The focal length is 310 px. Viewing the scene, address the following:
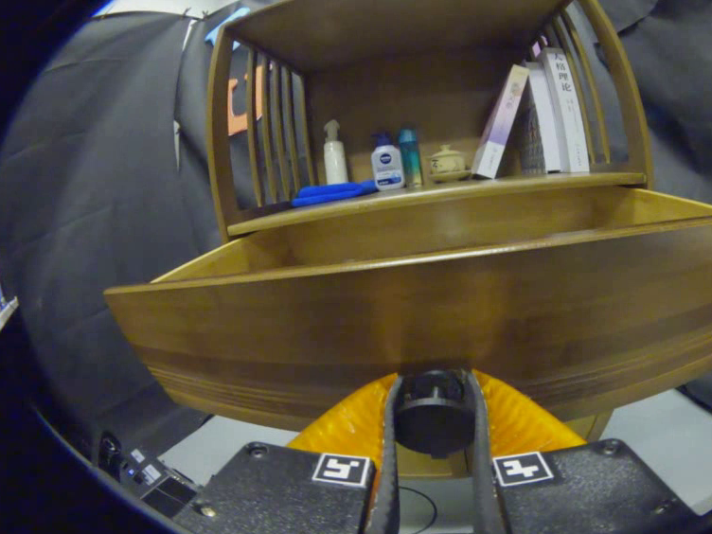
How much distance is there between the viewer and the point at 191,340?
17.6 centimetres

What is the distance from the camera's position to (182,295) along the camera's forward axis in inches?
6.41

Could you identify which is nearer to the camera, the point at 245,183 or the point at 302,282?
the point at 302,282

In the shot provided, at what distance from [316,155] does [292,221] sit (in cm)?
38.1

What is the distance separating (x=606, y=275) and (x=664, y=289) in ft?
0.14

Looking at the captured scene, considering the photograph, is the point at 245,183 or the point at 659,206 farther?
the point at 245,183

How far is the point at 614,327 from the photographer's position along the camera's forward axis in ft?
0.35

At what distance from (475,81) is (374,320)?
2.125ft

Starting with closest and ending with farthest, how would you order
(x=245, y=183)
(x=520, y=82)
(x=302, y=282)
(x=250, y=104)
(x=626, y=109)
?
(x=302, y=282) → (x=626, y=109) → (x=520, y=82) → (x=250, y=104) → (x=245, y=183)

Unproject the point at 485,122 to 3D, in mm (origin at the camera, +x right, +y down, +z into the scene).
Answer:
(251, -349, 527)

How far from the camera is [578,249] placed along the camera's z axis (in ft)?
0.33

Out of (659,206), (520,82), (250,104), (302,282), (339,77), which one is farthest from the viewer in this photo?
(339,77)

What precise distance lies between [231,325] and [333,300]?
0.226 ft

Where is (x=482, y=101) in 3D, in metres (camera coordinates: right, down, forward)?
(0.243, -0.405, 0.514)

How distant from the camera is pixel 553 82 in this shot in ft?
1.04

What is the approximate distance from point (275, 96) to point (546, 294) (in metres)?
0.60

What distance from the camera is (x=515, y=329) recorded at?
0.395 feet

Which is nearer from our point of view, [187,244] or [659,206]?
[659,206]

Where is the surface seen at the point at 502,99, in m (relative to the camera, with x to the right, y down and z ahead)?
(0.208, -0.301, 0.364)

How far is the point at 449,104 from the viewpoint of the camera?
537 mm

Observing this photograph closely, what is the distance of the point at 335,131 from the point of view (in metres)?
0.60

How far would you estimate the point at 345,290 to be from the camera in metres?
0.13
